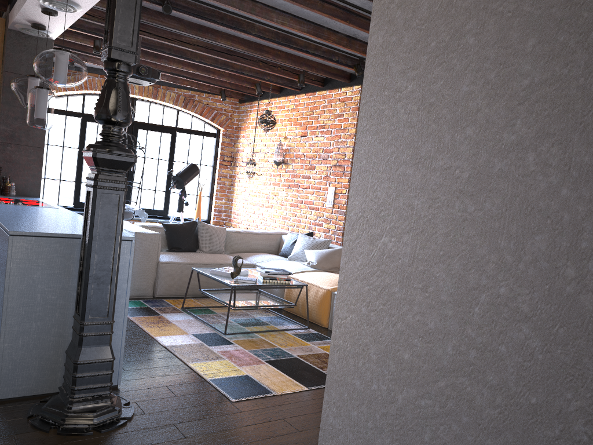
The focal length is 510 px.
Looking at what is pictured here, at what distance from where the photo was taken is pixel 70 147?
26.4 feet

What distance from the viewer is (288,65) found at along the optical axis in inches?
244

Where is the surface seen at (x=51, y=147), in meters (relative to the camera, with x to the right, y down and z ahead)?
(-19.80, -6.34, 41.56)

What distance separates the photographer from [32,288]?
2528mm

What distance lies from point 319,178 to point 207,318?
2.83 meters

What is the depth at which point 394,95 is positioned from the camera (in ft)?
2.54

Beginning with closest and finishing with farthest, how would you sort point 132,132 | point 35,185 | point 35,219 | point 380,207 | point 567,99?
point 567,99
point 380,207
point 35,219
point 35,185
point 132,132

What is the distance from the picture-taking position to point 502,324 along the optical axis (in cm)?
61

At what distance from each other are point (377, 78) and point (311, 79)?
235 inches

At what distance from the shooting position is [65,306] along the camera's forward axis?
263 cm

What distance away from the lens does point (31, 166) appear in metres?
5.10

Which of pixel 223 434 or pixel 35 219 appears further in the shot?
pixel 35 219

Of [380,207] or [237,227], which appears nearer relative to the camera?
[380,207]

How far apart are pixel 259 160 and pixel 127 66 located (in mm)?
5575

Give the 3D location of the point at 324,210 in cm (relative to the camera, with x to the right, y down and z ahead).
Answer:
(35, -19, 658)

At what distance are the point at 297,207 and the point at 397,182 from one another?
6306 mm

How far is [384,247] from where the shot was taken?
0.77 metres

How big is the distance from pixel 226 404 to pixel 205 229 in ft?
10.7

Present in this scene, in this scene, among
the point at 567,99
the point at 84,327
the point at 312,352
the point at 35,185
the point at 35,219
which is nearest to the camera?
the point at 567,99

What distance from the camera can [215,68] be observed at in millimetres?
6350

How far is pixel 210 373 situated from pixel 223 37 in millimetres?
3482

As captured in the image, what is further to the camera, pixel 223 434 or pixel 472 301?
pixel 223 434

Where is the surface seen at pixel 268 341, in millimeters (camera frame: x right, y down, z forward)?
(-216, 907, 4026)
